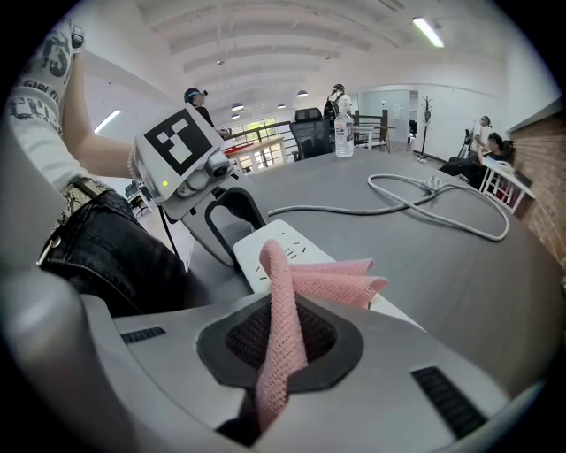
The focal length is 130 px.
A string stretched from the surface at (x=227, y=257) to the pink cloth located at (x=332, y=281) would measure 128 mm.
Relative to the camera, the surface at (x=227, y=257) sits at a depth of 163 mm.
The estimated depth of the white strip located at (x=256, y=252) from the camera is 160 mm.
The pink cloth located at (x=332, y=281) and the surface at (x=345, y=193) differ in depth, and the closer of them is the pink cloth located at (x=332, y=281).
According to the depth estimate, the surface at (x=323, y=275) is 118 mm from the camera.
